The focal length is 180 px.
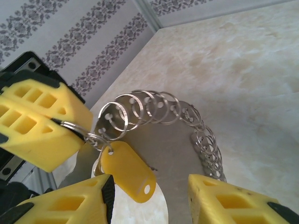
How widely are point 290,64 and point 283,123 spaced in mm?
127

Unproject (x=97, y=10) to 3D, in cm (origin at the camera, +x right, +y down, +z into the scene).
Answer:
(-20.1, -39.9, 70.2)

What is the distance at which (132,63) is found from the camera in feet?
2.460

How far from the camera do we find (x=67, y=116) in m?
0.106

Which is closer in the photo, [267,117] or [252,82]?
[267,117]

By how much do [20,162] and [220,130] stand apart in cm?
29.3

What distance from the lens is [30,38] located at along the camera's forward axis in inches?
23.73

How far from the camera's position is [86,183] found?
0.080 metres

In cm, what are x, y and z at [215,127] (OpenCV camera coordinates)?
(12.2, 2.4, 33.8)

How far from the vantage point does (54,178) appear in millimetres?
565

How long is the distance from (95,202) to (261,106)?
1.062 feet

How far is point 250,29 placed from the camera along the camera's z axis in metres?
0.447

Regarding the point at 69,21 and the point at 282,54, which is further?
the point at 69,21

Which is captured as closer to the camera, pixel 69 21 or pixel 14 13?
pixel 14 13

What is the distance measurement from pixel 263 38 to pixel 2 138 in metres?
0.485

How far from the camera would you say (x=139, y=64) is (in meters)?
0.712

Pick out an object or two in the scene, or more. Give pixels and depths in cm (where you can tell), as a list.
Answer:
- keyring (158, 107)
- bench (243, 70): 38.2 cm
- key (128, 170)

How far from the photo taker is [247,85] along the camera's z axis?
35.1 cm
